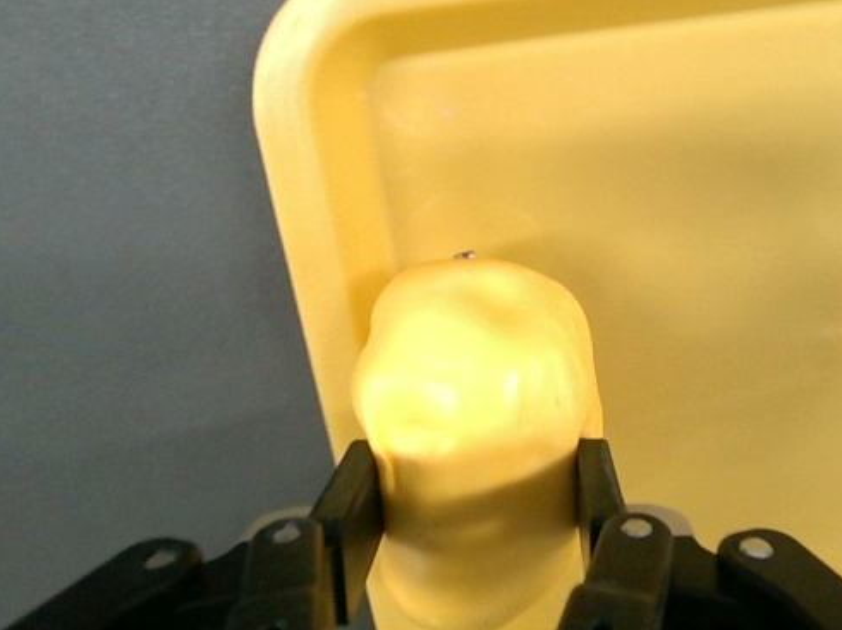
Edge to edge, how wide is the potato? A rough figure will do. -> I'd estimate 2 inches.
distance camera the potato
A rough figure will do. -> Estimated at 6 inches.
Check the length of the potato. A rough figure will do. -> It's about 3 inches long.
